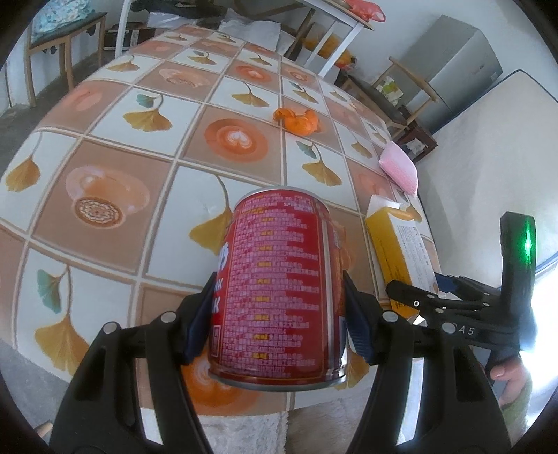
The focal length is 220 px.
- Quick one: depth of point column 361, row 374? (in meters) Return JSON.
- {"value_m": 0.136}
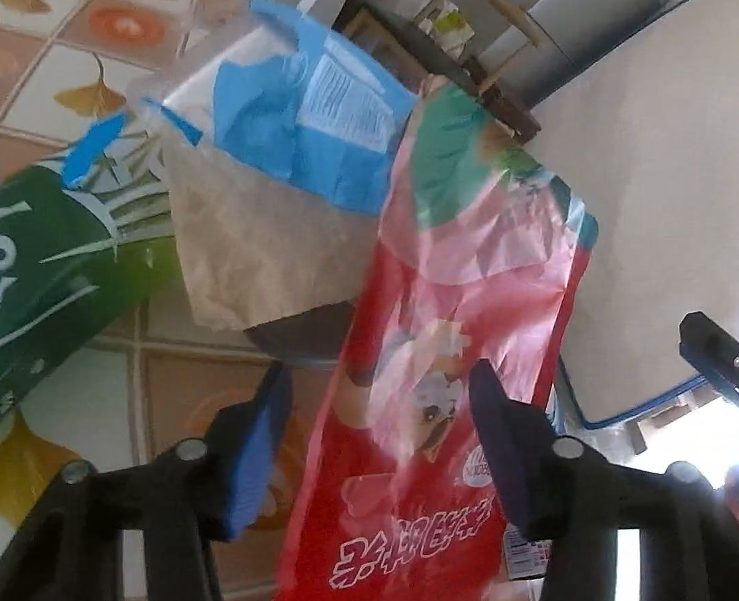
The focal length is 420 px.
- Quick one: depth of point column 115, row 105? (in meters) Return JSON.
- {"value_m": 0.196}
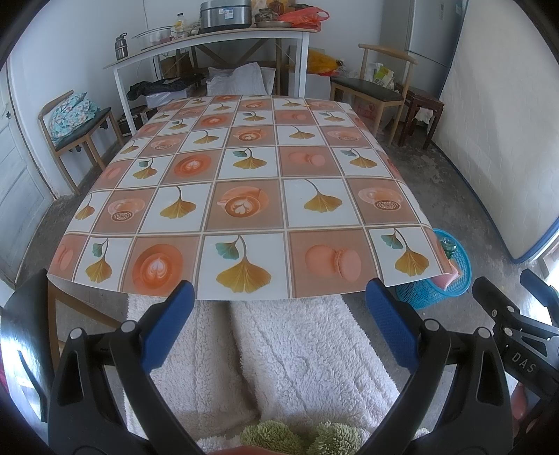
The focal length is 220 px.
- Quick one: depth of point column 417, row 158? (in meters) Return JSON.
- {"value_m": 1.300}
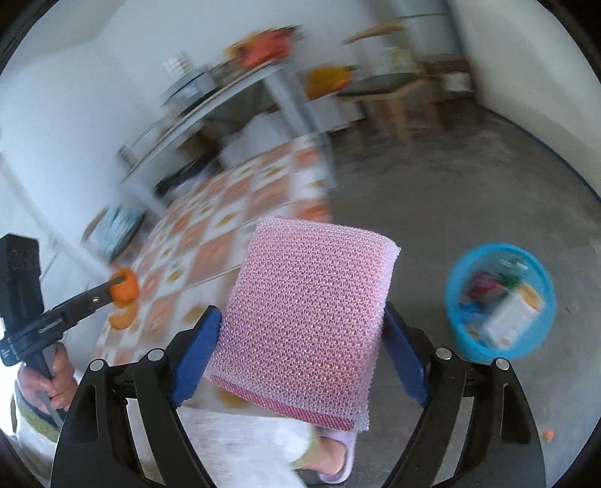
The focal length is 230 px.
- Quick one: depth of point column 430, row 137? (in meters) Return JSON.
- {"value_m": 1.082}
